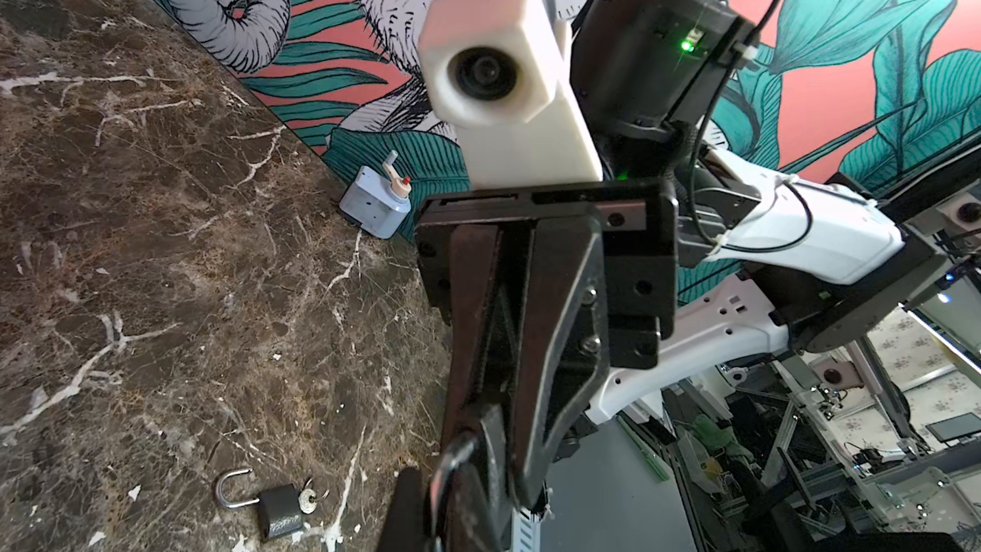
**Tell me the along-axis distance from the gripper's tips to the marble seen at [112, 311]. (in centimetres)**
22.6 centimetres

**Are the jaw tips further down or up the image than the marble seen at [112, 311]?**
down

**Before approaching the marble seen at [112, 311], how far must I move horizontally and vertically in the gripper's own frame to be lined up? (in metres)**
0.248 metres to the left, then 0.117 metres down

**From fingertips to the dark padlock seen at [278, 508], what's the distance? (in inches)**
11.9 inches

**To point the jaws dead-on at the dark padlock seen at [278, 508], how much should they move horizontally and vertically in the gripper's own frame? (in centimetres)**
11.5 centimetres to the left, then 23.4 centimetres down

